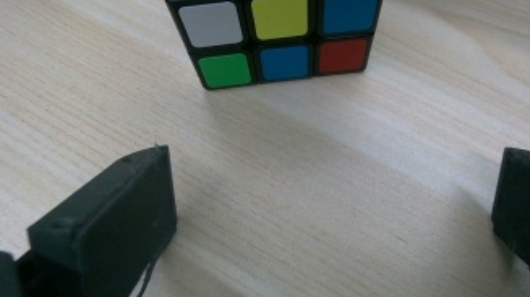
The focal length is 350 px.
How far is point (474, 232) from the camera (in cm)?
9.7
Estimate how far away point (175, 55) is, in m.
0.126
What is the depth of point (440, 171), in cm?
10.5
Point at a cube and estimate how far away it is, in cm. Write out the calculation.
Pixel: (273, 8)
Edge pixels: (172, 16), (378, 16)
Size in the image = 378 - 172 = 206 px
Real size ~ 5.6 cm
Distance = focal length * real size / size in the image = 350 * 5.6 / 206 = 9.5 cm
